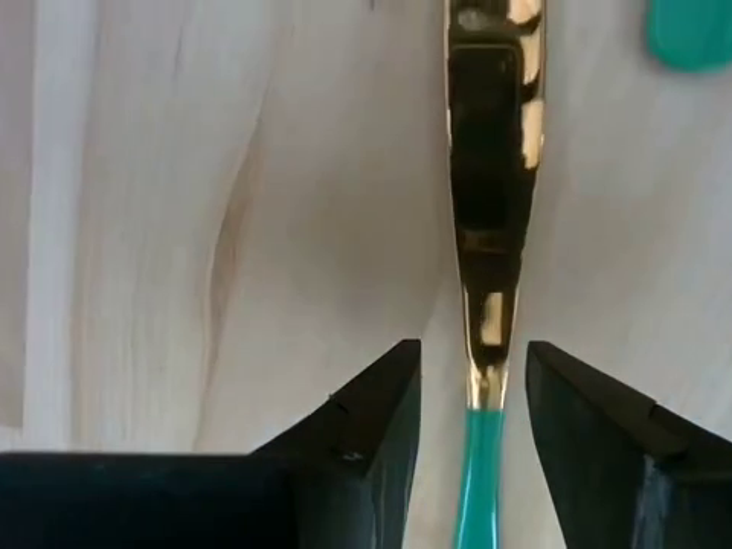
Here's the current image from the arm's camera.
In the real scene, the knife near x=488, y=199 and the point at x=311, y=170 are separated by 3.9cm, point to point.
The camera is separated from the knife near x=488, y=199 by 9.9cm.
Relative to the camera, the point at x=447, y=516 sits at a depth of 13.9cm.
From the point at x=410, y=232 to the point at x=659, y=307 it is 6.2cm.
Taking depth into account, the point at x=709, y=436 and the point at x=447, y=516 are 9.7cm apart.
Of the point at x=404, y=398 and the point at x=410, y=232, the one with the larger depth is the point at x=410, y=232.
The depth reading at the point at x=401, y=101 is 10.3cm.
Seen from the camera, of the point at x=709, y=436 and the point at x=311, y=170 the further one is the point at x=311, y=170.
